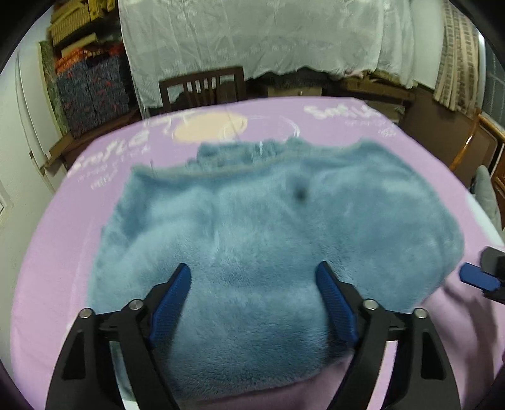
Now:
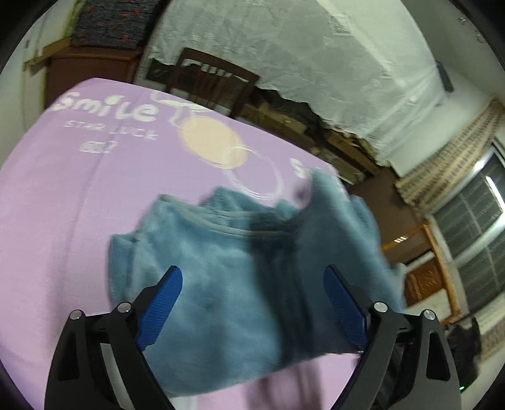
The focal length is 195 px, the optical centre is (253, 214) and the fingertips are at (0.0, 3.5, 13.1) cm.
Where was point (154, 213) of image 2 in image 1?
[125, 186]
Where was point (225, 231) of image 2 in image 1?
[211, 174]
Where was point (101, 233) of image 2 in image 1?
[98, 233]
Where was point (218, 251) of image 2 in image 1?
[205, 197]
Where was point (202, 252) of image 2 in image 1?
[183, 205]
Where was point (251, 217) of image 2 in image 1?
[242, 152]
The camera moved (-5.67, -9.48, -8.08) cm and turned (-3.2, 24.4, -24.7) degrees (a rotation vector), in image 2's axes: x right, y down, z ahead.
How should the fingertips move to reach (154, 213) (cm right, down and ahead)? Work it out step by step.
Same point in image 1: (125, 186)
Lens distortion: too large to triangulate
Depth ≈ 17.6 cm
Right of the camera ≈ -9.8 cm
Down from the camera ≈ -0.2 cm
Offset = (right, down, depth) - fingertips = (-9.8, -0.2, 17.6) - (0.0, 3.5, 13.1) = (-9.8, -3.7, 4.5) cm
If I closed now, would that point be between the fingertips? no
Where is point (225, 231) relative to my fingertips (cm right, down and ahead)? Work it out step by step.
Same point in image 1: (211, 174)
Lens distortion: small
Corrected for the turn = (211, 174) rotated by (3.2, -24.4, 24.7) degrees = (140, 117)
Parallax in y = 117 - 231 = -114 px
Pixels from centre = 117 - 214 = -97 px
Depth = (focal length × move down - pixels from centre × move ahead) / parallax = (195 × (-9.48) - (-97) × (-8.08)) / (-114) = (-1848.6 - 783.76) / (-114) = -2632.36 / (-114) = 23.1 cm
Right of the camera = (x - centre x) × depth / focal length = (225 - 253) × 23.1 / 195 = -3.3 cm
Down from the camera = (y - centre y) × depth / focal length = (231 - 214) × 23.1 / 195 = 2.0 cm
Offset = (right, down, depth) - fingertips = (-3.3, 2.0, 23.1) - (0.0, 3.5, 13.1) = (-3.3, -1.5, 10.0) cm
If I closed now, would that point be between the fingertips? no
